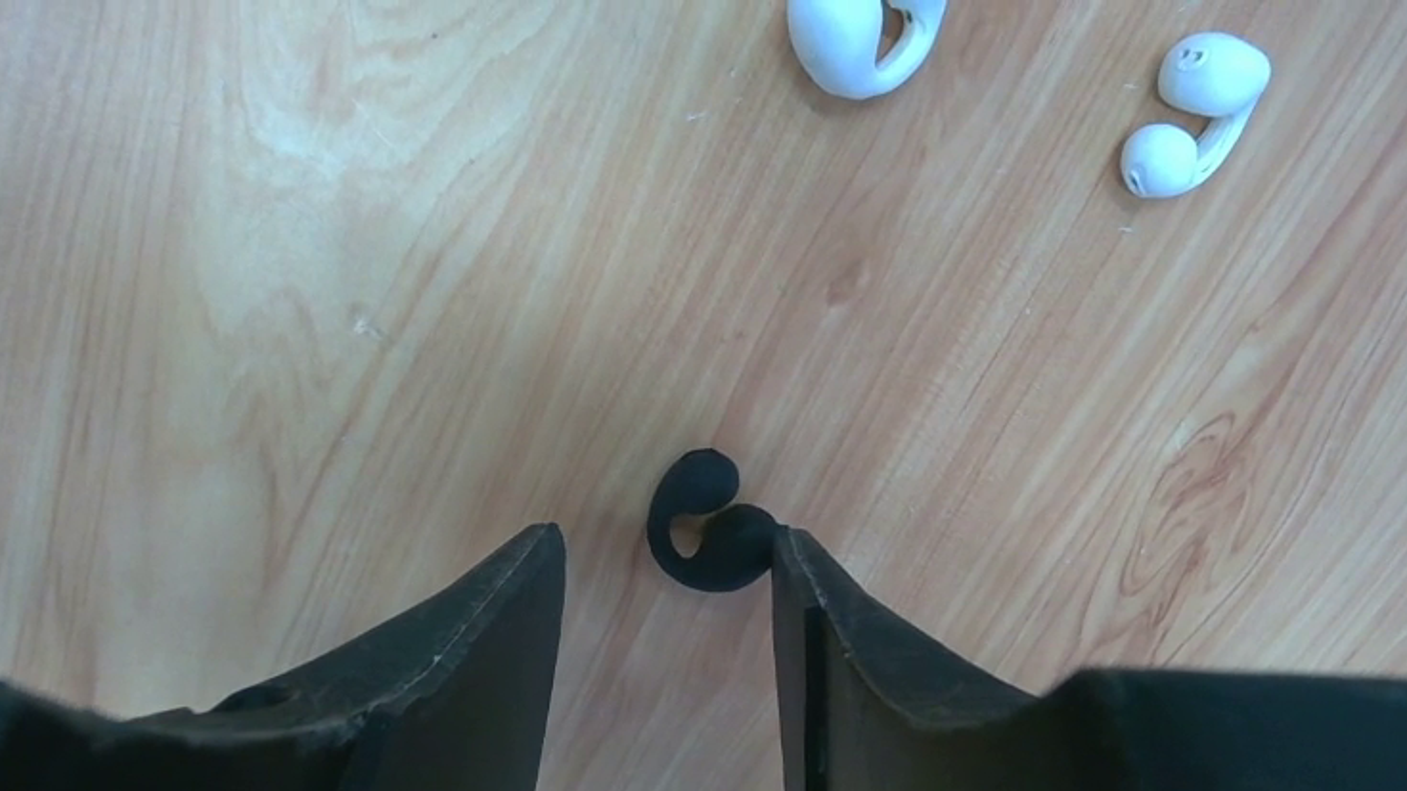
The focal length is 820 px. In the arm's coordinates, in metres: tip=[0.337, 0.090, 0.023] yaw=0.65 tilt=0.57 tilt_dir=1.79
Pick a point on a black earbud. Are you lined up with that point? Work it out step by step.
Black earbud: pixel (699, 487)
Going straight down, the gripper lands at: (645, 530)
Error right in the picture ~ 0.010 m
Error up in the picture ~ 0.009 m
Picture right, in the arm's axes = (cos(yaw), sin(yaw)) = (cos(0.65), sin(0.65)) = (0.796, 0.605)
Picture up, in the arm's axes = (-sin(yaw), cos(yaw)) = (-0.605, 0.796)
Move = error right * picture right + error up * picture up = 0.010 * (0.796, 0.605) + 0.009 * (-0.605, 0.796) = (0.003, 0.013) m
Target = tip + move = (0.337, 0.090) + (0.003, 0.013) = (0.340, 0.103) m
Distance to move = sqrt(0.003**2 + 0.013**2) = 0.013 m
Lined up (within 0.02 m)? 0.013 < 0.02, so yes
